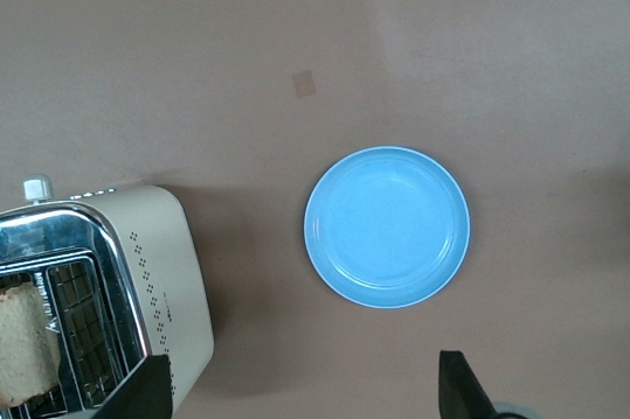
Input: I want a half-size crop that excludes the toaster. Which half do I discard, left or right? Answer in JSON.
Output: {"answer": "left"}
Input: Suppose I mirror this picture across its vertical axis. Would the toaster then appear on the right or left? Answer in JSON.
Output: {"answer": "right"}
